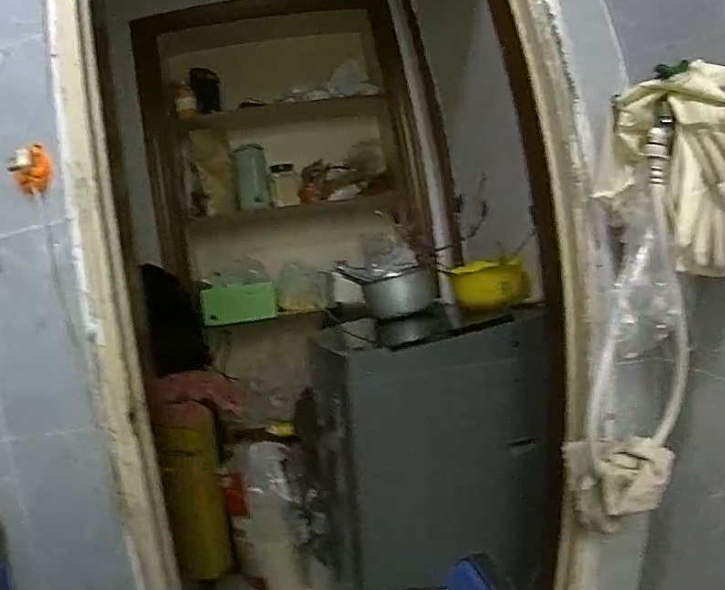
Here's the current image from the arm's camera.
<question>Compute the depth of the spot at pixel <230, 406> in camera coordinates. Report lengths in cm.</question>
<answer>I'd say 177.1 cm.</answer>
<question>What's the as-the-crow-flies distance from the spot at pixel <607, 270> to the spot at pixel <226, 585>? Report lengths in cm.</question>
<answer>approx 152.0 cm</answer>
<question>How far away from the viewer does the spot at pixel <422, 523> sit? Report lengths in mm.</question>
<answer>I'd say 1167 mm.</answer>
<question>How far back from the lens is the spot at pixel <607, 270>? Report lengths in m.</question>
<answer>Approximately 0.804 m.</answer>
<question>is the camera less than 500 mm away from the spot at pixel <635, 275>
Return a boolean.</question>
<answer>false</answer>
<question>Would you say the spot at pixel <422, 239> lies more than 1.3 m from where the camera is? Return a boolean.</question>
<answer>true</answer>
